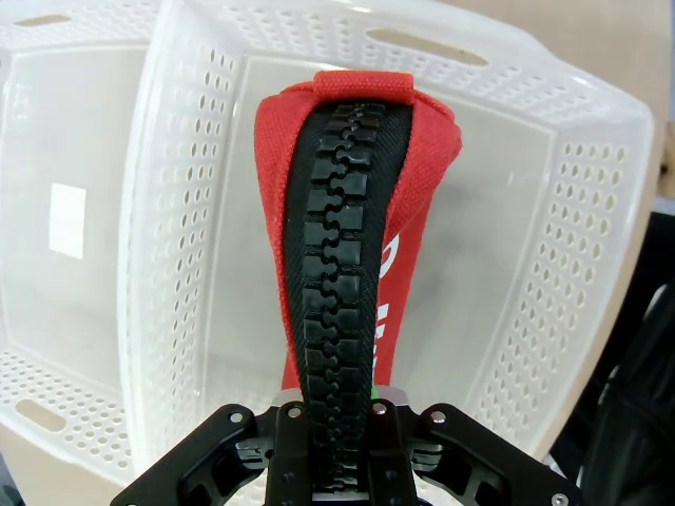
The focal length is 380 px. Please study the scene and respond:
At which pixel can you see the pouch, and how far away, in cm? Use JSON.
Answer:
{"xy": [338, 210], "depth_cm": 7.9}

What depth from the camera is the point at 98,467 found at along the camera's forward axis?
0.196 m

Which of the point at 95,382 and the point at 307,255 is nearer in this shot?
the point at 307,255

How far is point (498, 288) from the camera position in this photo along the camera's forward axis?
21.9 centimetres

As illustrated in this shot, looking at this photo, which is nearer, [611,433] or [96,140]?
[96,140]

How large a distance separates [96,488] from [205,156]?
37.9 centimetres

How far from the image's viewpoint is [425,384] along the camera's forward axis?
23.8 centimetres

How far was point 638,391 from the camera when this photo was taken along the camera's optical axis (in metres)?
0.252

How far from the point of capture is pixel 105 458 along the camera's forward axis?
8.08 inches

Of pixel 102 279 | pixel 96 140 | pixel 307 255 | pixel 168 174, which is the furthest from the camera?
pixel 102 279

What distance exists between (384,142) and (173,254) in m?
0.134

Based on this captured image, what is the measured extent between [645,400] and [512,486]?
0.294 m

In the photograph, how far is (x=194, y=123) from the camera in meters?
0.166

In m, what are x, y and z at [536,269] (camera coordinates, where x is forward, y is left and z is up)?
(0.198, -0.113, -0.005)

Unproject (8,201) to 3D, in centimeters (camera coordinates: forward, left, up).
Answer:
(22.2, 26.3, 4.7)

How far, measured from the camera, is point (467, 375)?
0.235 metres

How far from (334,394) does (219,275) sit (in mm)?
160

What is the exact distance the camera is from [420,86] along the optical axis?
7.54 inches
